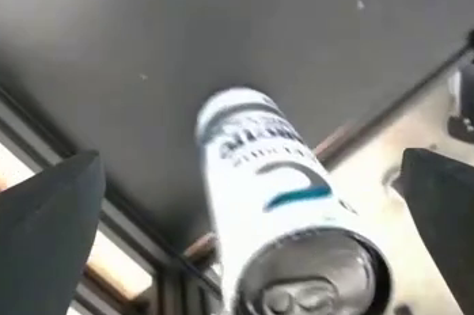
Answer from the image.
<question>I want to touch the silver-and-white soda can. How should I move, in my own frame (centimetres)?</question>
<answer>right 2.2, down 5.3 and forward 2.4</answer>
